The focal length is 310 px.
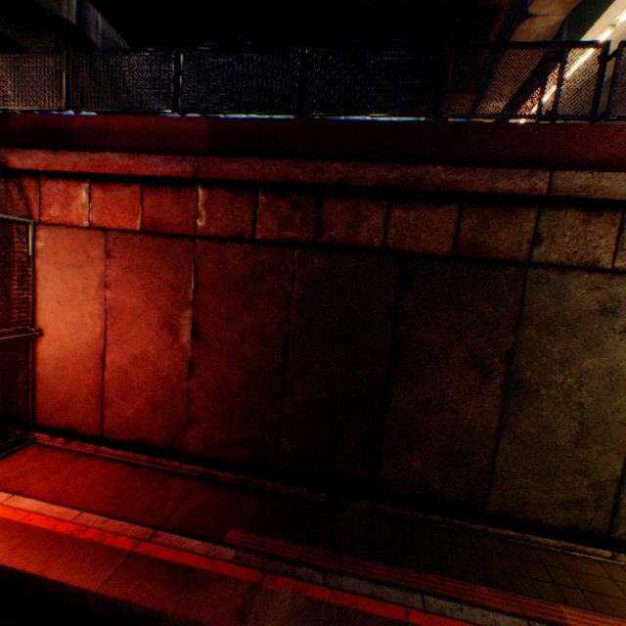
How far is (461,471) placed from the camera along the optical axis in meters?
5.79

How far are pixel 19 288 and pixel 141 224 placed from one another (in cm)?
344

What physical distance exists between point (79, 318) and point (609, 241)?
10.1 m

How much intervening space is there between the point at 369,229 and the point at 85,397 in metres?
7.13

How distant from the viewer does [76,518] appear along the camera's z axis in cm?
511

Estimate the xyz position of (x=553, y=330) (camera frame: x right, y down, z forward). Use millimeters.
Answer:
(4070, 290, 5305)

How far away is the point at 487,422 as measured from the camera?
221 inches

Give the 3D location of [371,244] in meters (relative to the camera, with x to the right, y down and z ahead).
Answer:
(1.05, -1.24, 5.63)

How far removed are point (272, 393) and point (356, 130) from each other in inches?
205

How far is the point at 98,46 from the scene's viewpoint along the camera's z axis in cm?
1447

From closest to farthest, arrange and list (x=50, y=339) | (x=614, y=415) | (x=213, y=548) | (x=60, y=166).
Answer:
(x=213, y=548), (x=614, y=415), (x=60, y=166), (x=50, y=339)

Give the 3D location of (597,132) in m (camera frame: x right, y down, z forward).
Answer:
(4.60, -2.92, 5.07)

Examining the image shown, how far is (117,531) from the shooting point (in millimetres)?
4953

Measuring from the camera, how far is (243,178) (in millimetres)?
5734

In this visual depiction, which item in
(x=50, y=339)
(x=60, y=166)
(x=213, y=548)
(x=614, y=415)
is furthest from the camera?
(x=50, y=339)

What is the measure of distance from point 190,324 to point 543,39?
629 inches

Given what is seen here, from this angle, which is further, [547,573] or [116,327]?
[116,327]

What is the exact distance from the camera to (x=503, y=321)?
5410 mm

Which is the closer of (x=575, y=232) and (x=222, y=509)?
(x=575, y=232)

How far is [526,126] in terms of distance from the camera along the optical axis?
5.23 m

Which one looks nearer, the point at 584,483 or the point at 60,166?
the point at 584,483

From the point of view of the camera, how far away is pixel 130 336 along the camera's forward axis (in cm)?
670

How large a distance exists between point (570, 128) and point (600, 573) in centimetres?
724
